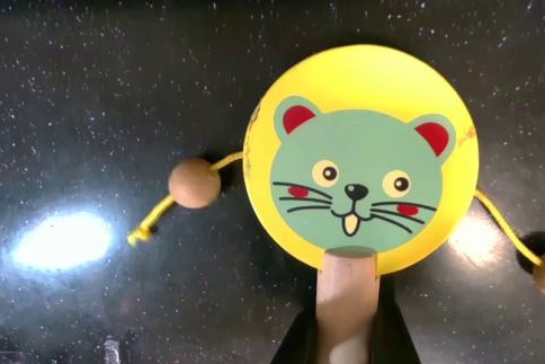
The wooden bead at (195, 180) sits 9.0 centimeters from the camera.
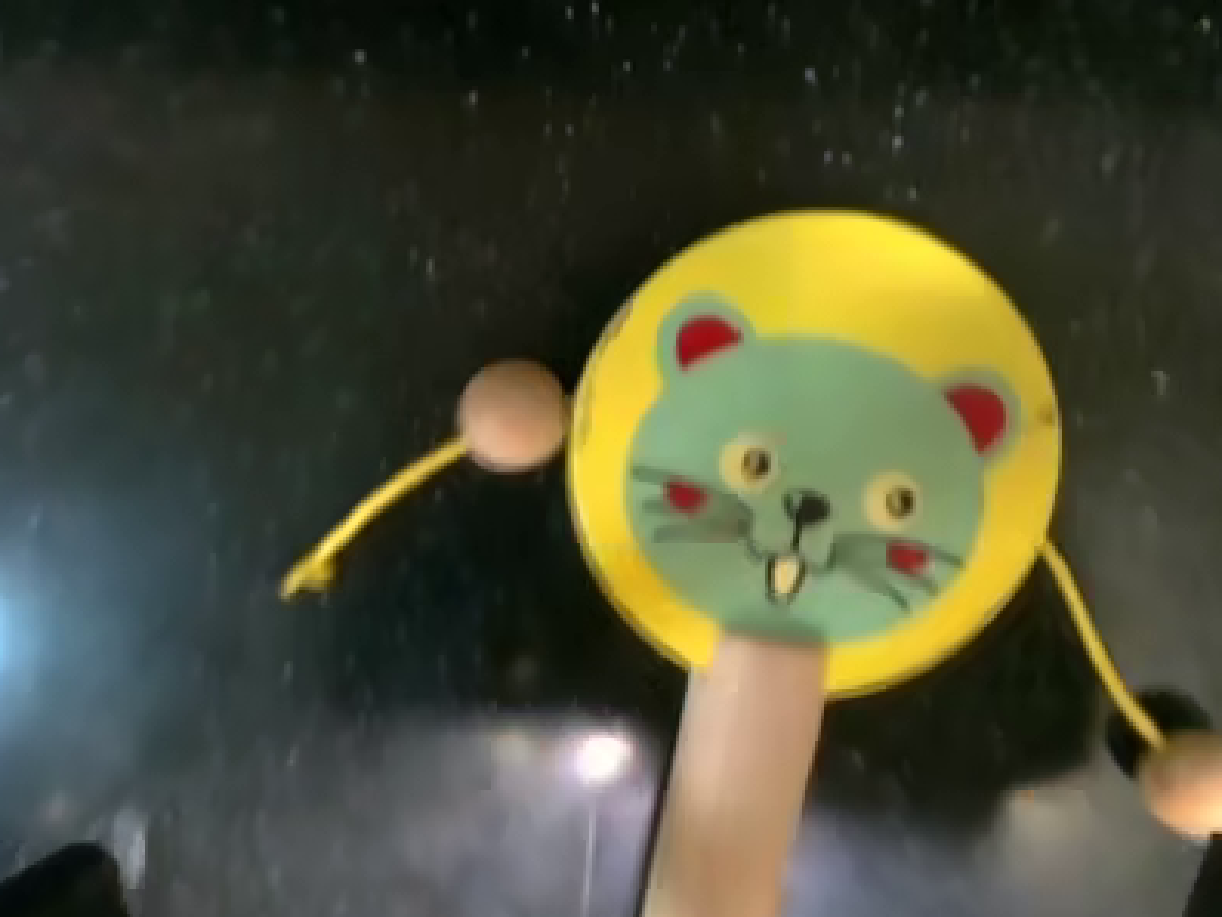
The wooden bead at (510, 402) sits 10.8 centimeters from the camera.
